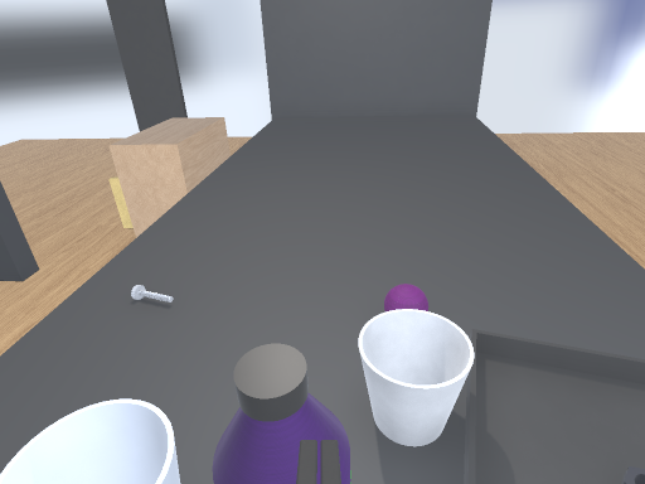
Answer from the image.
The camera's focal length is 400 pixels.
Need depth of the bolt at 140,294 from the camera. 0.509 m
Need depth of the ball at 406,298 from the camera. 0.422 m
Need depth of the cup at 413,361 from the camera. 0.360 m
